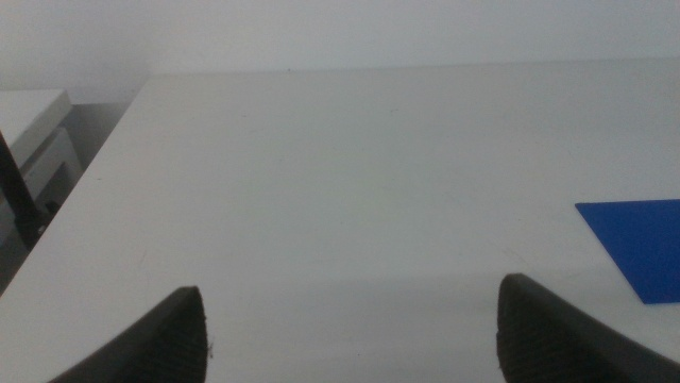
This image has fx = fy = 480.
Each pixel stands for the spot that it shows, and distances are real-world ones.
The segment joining pixel (517, 94) and pixel (19, 53) has a length of 0.610 m.
Pixel (128, 50) appears at a camera distance of 0.603 m.
Pixel (577, 171) has a depth from the camera of 0.416 m.
Taking pixel (274, 261) as the reference, pixel (517, 94) is farther away by 0.235 m.
The additional distance from the camera to pixel (368, 332), beyond pixel (573, 350), is 0.192 m.
